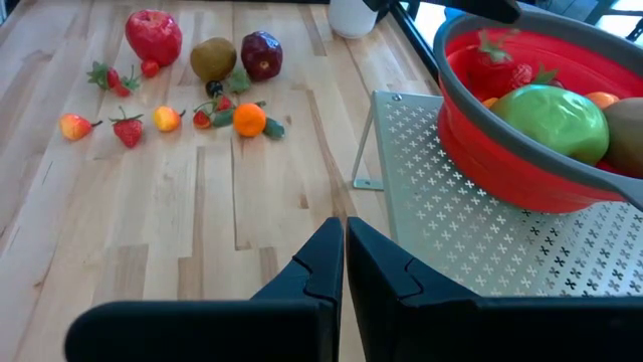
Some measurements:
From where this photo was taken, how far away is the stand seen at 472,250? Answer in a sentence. The distance from the camera to the stand seen at 472,250 is 221 millimeters.
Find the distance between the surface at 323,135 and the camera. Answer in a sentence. The depth of the surface at 323,135 is 465 millimeters.
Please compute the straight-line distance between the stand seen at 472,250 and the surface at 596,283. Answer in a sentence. The direct distance between the stand seen at 472,250 and the surface at 596,283 works out to 80 millimeters.
